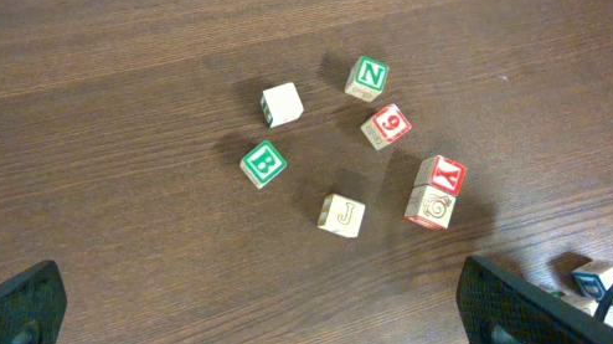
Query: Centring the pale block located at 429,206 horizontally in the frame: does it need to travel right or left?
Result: Left
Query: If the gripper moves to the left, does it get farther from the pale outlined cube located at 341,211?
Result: Yes
